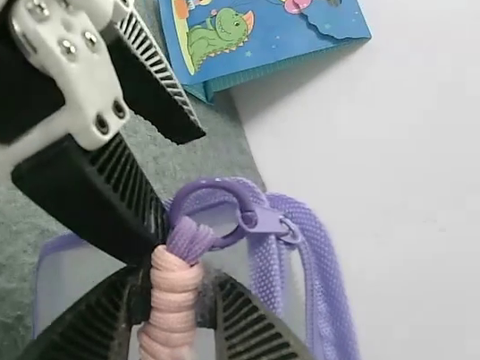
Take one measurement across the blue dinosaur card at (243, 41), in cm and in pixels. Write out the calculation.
Actual size ~ 25.3 cm
Opposite edges: (165, 41), (351, 41)
Apparent size = 351 - 165 = 186 px
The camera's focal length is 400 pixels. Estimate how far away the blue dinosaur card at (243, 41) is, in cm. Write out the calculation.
Distance = focal length * actual size / apparent size = 400 * 25.3 / 186 = 54.4 cm
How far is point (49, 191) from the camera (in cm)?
11.0
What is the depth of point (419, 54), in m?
0.492
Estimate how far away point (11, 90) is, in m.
0.099
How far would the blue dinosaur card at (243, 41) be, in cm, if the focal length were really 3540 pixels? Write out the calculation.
Distance = focal length * actual size / apparent size = 3540 * 25.3 / 186 = 481.5 cm
